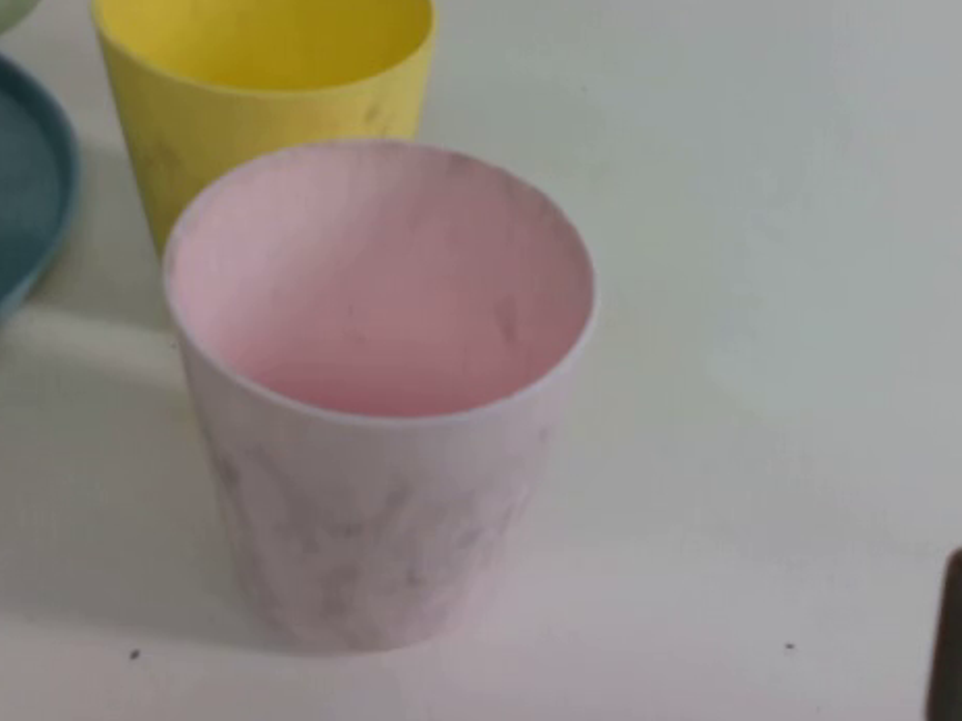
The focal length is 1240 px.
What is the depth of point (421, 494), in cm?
20.3
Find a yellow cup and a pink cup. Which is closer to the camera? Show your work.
Yellow cup: at (256, 38), depth ≈ 31.4 cm
Pink cup: at (380, 301), depth ≈ 25.9 cm
Compare the depths: 25.9 < 31.4
Closer: pink cup
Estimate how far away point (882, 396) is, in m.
0.326
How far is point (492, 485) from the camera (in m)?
0.210
